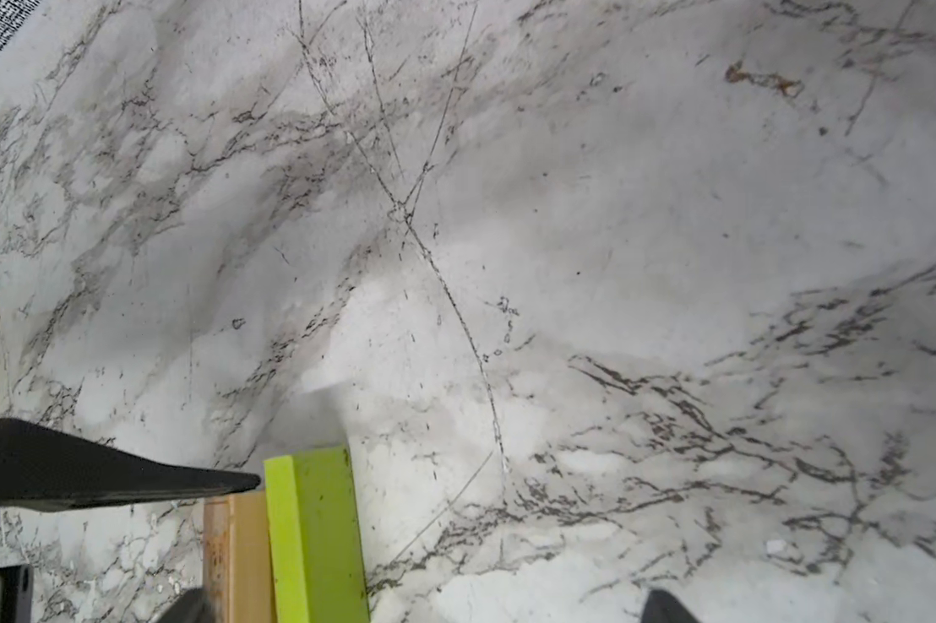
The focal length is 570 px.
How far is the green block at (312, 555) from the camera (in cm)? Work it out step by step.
Actual size ≈ 3.1 cm
Edge pixels: (272, 560), (361, 549)
Size in the image = √((361 - 272)² + (560 - 549)²) = 90 px
Distance from the camera = focal length × actual size / size in the image = 570 × 3.1 / 90 = 19.6 cm
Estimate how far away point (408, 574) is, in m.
0.195
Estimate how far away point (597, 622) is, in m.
0.159
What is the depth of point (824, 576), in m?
0.132
